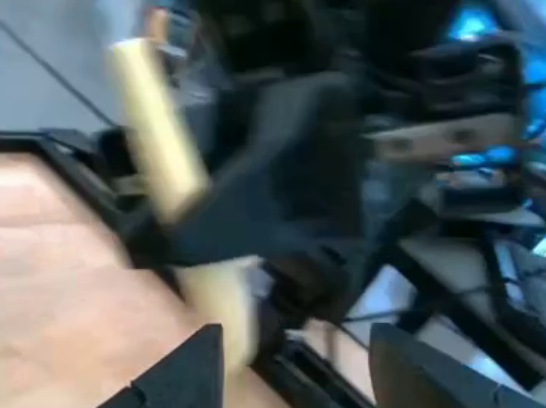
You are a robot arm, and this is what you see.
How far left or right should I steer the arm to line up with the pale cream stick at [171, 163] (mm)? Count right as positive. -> -32
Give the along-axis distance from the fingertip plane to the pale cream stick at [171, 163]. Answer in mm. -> 38
